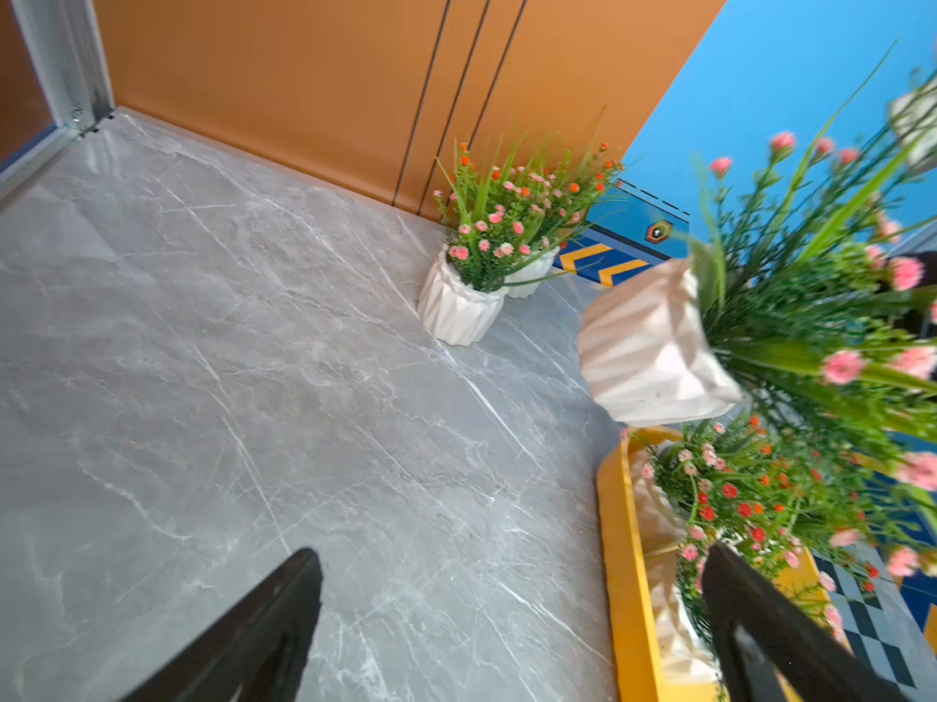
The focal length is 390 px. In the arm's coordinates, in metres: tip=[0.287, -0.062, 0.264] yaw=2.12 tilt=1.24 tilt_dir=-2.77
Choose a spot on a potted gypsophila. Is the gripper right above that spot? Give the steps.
Potted gypsophila: at (513, 213)
Where the gripper would land: (341, 665)
Gap right in the image ≈ 0.042 m
Gap up in the image ≈ 0.310 m
Image right, in the arm's axes = (cos(yaw), sin(yaw)) = (cos(2.12), sin(2.12)) = (-0.522, 0.853)
Image up, in the arm's axes = (-sin(yaw), cos(yaw)) = (-0.853, -0.522)
Move = gap right × image right + gap up × image up = 0.042 × (-0.522, 0.853) + 0.310 × (-0.853, -0.522) = (-0.286, -0.126) m
New position = tip + move = (0.287, -0.062) + (-0.286, -0.126) = (0.001, -0.188) m
Distance to move = √((-0.286)² + (-0.126)²) = 0.313 m
Lined up (within 0.02 m)? 0.313 ≥ 0.02, so no
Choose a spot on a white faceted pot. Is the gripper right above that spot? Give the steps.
White faceted pot: at (458, 313)
Where the gripper would land: (341, 665)
Gap right in the image ≈ 0.032 m
Gap up in the image ≈ 0.279 m
Image right, in the arm's axes = (cos(yaw), sin(yaw)) = (cos(2.12), sin(2.12)) = (-0.522, 0.853)
Image up, in the arm's axes = (-sin(yaw), cos(yaw)) = (-0.853, -0.522)
Move = gap right × image right + gap up × image up = 0.032 × (-0.522, 0.853) + 0.279 × (-0.853, -0.522) = (-0.255, -0.118) m
New position = tip + move = (0.287, -0.062) + (-0.255, -0.118) = (0.032, -0.180) m
Distance to move = √((-0.255)² + (-0.118)²) = 0.281 m
Lined up (within 0.02 m)? 0.281 ≥ 0.02, so no
